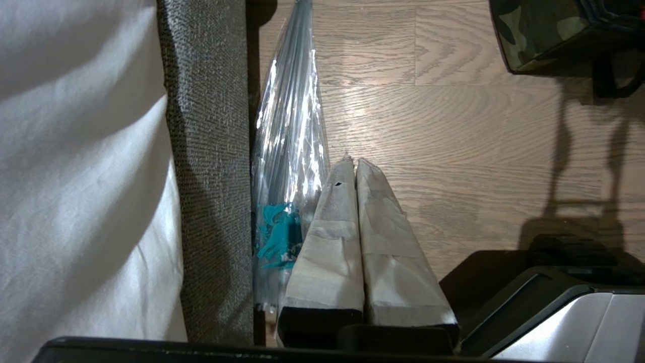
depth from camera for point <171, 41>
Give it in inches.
9.9
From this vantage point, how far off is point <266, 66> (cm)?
55.5
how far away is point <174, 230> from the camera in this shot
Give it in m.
0.235
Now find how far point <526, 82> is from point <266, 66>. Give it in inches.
17.1
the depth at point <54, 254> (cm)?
14.4
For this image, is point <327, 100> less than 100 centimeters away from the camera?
Yes.
